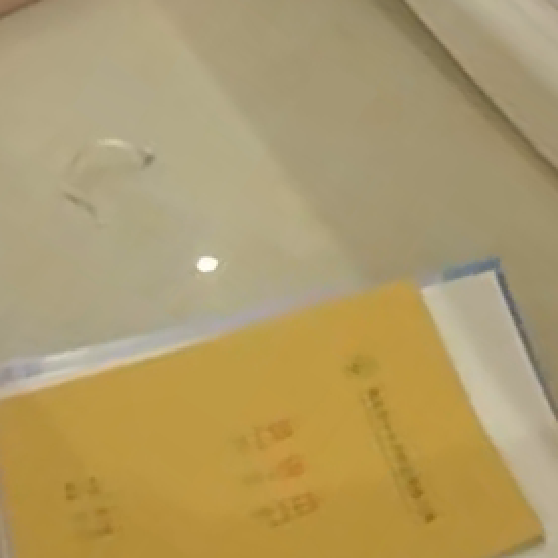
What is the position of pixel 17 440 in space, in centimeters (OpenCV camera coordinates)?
(-11.9, 7.3, 54.1)

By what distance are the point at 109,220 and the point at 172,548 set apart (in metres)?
0.25

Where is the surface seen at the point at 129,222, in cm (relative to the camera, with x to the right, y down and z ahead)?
(-8.7, -3.3, 68.7)

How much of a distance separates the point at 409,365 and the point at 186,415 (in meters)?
0.11

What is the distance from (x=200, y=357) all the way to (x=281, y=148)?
0.21 meters

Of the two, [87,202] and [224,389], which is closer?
[224,389]

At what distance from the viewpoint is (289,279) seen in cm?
63.4

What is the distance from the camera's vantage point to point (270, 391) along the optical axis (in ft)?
1.82

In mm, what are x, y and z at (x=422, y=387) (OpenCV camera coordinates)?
(67, 51, 546)

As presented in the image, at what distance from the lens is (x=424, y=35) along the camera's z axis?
785 mm

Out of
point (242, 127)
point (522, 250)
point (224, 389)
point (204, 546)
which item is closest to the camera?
point (204, 546)

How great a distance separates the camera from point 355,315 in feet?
1.89

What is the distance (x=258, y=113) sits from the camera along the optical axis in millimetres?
761

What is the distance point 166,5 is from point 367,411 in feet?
1.37

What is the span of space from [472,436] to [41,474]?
0.19 metres

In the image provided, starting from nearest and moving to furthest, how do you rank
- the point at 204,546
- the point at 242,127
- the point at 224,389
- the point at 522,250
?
the point at 204,546 → the point at 224,389 → the point at 522,250 → the point at 242,127

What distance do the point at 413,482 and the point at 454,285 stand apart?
10.9 cm

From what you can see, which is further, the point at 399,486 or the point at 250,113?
the point at 250,113

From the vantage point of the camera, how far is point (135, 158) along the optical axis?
2.325ft

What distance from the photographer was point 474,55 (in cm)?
70.9

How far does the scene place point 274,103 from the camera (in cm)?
76.6

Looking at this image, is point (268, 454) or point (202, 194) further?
point (202, 194)

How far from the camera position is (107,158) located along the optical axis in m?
0.71
